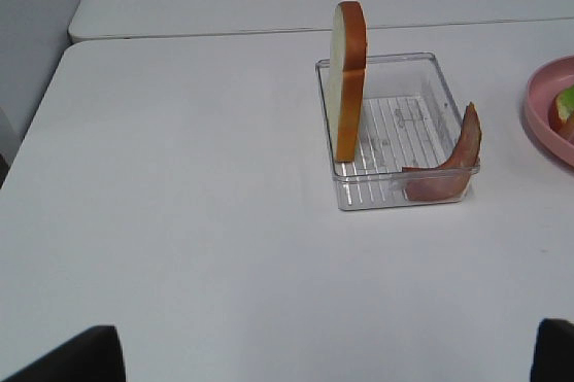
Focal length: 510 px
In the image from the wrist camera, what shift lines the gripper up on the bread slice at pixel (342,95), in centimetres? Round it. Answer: 2 centimetres right / 2 centimetres up
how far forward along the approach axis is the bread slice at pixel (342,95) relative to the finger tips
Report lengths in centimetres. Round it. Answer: 38 centimetres
